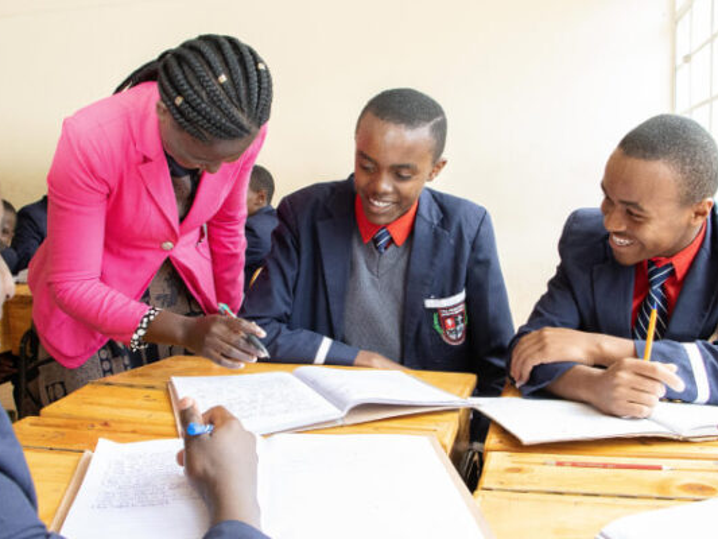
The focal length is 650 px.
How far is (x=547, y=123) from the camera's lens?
3.24 meters

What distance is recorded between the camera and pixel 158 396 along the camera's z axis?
46.6 inches

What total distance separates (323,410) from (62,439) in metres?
0.40

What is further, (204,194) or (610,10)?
(610,10)

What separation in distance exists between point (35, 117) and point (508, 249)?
2.90 metres

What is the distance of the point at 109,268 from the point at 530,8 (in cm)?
255

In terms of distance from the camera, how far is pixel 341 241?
1.68 m

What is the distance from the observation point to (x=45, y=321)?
152 cm

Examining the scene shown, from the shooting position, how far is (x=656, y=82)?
305 cm

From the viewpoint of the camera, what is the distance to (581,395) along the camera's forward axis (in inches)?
44.1

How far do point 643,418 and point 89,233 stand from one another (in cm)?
111

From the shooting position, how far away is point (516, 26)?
3213mm

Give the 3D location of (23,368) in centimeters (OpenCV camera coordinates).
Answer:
(-84, 25, 163)

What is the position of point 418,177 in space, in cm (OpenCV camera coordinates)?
(15, -23, 160)

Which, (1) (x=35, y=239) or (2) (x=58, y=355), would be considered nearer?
(2) (x=58, y=355)

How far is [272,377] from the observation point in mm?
1256

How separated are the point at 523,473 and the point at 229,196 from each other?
1118 mm

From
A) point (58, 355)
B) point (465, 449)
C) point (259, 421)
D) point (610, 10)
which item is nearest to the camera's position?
point (259, 421)

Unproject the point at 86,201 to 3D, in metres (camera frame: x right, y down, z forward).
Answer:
(-0.56, -0.14, 1.33)

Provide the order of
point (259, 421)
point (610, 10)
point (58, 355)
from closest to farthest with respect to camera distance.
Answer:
1. point (259, 421)
2. point (58, 355)
3. point (610, 10)

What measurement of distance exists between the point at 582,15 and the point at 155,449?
9.75 ft

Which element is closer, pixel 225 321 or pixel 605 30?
pixel 225 321

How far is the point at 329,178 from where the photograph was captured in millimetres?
3595
